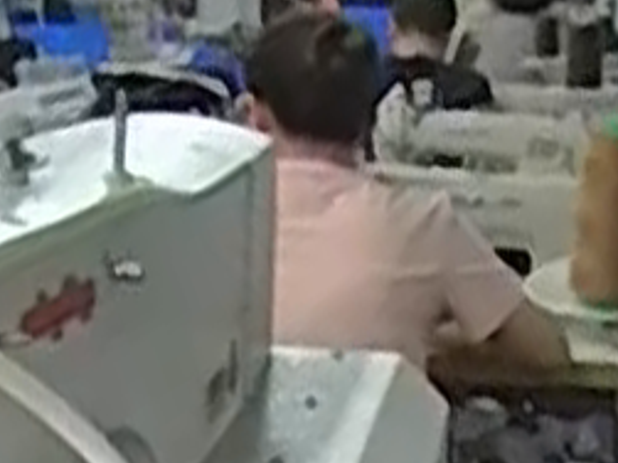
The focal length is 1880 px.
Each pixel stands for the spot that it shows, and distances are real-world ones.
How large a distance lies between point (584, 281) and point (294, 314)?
1.097 m

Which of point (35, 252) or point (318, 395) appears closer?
point (35, 252)

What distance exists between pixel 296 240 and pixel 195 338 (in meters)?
1.027

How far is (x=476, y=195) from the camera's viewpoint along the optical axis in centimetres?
221.3

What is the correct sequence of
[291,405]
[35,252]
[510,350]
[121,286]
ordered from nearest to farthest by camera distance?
[35,252] → [121,286] → [291,405] → [510,350]

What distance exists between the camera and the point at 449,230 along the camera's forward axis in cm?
213.6

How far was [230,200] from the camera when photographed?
103.5 centimetres

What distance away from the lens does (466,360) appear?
7.343 ft

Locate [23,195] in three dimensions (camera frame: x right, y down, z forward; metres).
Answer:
(-0.130, -0.016, 0.858)

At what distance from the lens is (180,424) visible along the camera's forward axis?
99.8cm

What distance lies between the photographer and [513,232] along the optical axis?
2.258 meters

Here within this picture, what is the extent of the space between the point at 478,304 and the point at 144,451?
1114 millimetres

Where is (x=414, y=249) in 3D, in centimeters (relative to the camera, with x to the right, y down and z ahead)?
(12.0, 2.1, 212.7)

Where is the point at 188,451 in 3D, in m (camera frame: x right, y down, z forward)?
(-0.065, 0.119, 1.014)

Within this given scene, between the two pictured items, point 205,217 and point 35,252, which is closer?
point 35,252

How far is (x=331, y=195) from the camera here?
2023 millimetres

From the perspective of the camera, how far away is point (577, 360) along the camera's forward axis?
2.240 metres

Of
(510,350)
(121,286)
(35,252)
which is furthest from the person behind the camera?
(510,350)

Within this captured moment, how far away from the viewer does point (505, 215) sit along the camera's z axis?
7.290ft

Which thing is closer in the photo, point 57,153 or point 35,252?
point 35,252

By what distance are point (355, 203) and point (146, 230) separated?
45.69 inches

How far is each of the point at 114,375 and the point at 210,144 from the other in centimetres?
25.3

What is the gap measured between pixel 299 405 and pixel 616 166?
0.241 metres
